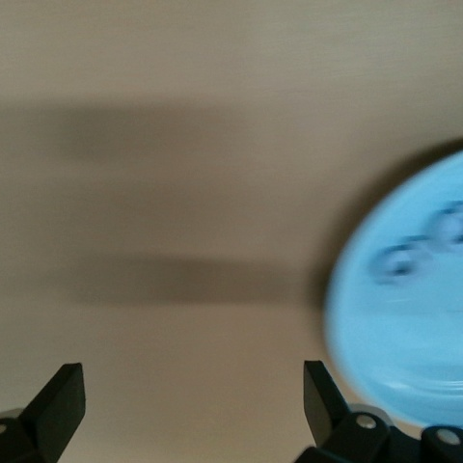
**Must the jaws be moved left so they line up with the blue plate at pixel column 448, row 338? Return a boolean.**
false

